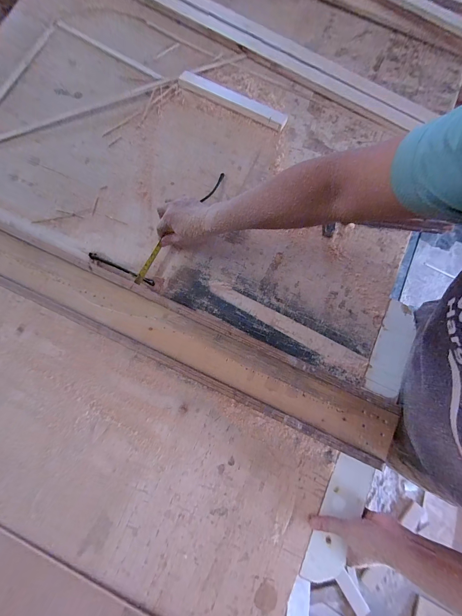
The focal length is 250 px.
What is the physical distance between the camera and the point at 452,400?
286 mm

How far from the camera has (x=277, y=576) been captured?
1.495 ft

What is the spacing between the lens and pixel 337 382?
0.481m

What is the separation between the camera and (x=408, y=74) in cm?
65.1

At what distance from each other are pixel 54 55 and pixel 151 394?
894mm

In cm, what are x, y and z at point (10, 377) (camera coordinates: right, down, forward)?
(-46.5, 14.7, 53.4)

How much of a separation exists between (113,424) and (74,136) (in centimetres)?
68.6

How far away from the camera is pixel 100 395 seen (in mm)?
518

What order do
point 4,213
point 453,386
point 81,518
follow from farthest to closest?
point 4,213 > point 81,518 > point 453,386

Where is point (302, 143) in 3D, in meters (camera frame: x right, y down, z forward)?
(0.176, -0.403, 0.620)

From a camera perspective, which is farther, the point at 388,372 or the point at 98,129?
the point at 98,129

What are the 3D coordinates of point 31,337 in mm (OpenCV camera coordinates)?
(-429, 63, 545)

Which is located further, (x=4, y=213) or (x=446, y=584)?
(x=4, y=213)

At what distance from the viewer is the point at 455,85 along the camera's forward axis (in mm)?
643

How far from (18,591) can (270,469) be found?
490 mm

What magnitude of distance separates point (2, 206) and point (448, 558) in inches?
41.00

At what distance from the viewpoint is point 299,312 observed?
54.5cm

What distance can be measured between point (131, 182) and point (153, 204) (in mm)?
80

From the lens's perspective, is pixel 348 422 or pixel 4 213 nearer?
pixel 348 422

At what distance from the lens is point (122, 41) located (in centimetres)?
66.7

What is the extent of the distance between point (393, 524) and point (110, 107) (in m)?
1.062

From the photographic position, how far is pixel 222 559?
462 mm

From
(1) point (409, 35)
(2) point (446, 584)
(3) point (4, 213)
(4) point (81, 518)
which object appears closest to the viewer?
(2) point (446, 584)
